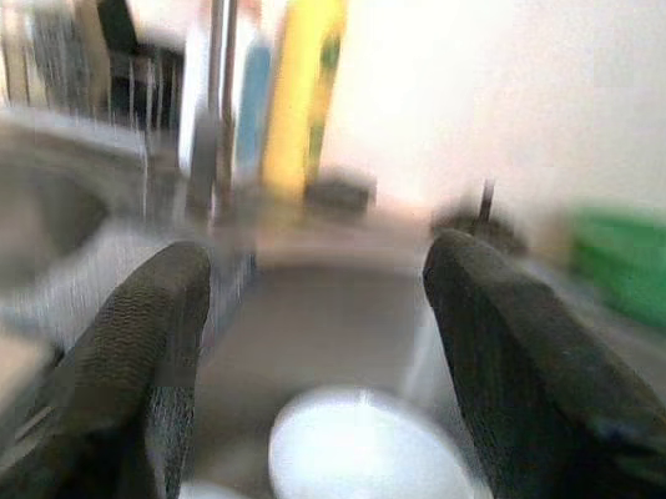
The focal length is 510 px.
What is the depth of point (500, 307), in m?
0.069
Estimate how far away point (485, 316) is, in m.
0.072
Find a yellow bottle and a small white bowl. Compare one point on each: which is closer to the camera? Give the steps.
Yellow bottle: pixel (317, 9), depth ≈ 38.9 cm
Small white bowl: pixel (356, 458), depth ≈ 34.2 cm
Depths: 34.2 < 38.9
Closer: small white bowl
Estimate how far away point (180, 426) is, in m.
0.074
